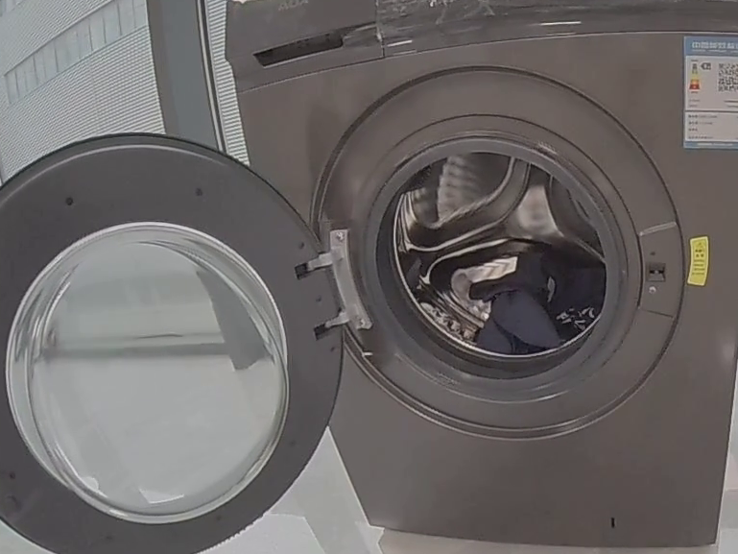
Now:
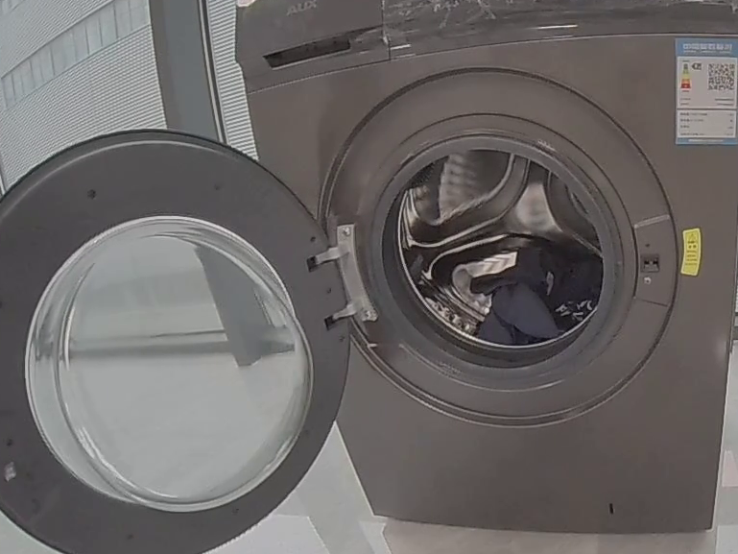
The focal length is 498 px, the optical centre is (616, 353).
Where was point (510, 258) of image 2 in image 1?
[510, 263]
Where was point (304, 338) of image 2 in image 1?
[284, 350]
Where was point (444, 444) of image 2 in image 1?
[441, 455]
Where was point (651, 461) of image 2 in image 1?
[654, 475]
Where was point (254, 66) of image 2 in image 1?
[244, 65]
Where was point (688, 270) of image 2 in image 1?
[695, 280]
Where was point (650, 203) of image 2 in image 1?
[655, 209]
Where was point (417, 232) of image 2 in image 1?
[415, 236]
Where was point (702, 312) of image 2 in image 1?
[708, 322]
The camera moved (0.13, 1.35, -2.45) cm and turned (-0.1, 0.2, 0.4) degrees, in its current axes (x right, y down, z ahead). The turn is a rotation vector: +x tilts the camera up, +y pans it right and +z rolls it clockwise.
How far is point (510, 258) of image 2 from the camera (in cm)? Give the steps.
Same point in image 1: (510, 263)
Lens distortion: small
Without the rotation = (510, 263) rotated by (0.1, -0.2, -0.4) degrees = (508, 263)
Shift in y = 263 − 258 = 5 px, too small to triangulate
Estimated depth ≈ 79.8 cm
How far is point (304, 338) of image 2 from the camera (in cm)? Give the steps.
Same point in image 1: (284, 350)
Lens distortion: too large to triangulate
Estimated depth ≈ 53.6 cm
